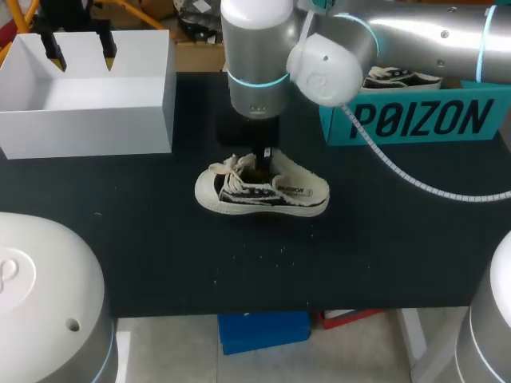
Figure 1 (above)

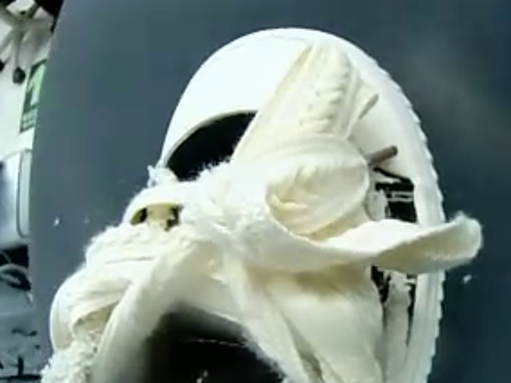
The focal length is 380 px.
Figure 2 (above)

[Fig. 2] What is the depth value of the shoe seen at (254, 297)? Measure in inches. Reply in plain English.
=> Maybe 3.3 inches.
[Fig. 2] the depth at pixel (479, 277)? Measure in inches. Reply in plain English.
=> The camera is 6.9 inches from pixel (479, 277).
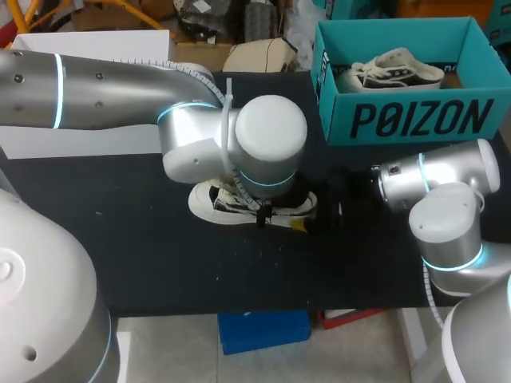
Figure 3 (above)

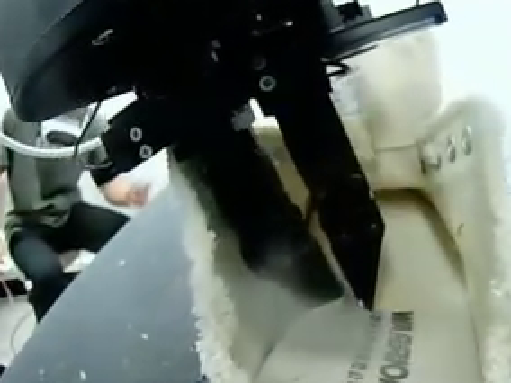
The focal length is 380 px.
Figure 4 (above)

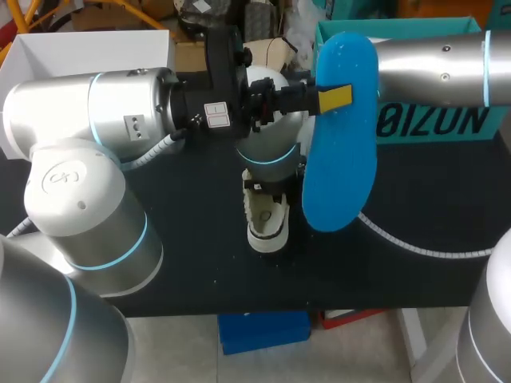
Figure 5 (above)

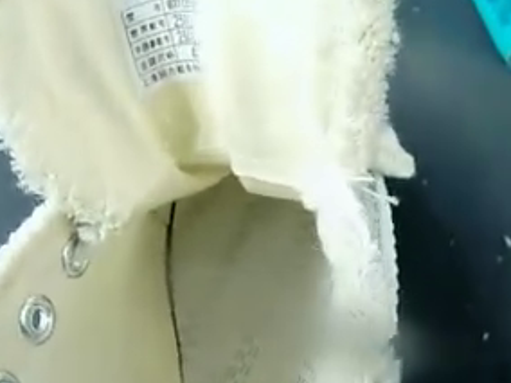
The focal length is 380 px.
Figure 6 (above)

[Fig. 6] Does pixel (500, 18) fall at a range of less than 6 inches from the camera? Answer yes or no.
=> No.
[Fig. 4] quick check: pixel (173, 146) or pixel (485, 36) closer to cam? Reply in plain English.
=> Closer: pixel (173, 146)
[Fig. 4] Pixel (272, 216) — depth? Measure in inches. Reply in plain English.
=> It's roughly 5.2 inches from the lens.
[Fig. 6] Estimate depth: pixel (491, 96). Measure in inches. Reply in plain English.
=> Around 7.6 inches.
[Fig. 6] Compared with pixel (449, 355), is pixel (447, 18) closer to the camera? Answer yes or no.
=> No.
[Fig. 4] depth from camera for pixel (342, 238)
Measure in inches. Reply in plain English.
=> Roughly 5.1 inches from the viewpoint.
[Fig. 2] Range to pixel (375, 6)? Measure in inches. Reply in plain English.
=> Depth: 8.6 inches.
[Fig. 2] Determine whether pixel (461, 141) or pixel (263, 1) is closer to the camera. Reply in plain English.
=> Pixel (461, 141) is closest.
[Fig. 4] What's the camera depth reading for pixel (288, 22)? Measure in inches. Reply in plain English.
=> That's 4.3 inches.
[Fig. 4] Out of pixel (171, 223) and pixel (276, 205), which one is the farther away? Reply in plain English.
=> Pixel (171, 223) is deeper.
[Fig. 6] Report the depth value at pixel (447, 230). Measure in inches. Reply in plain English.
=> Looks like 6.2 inches.
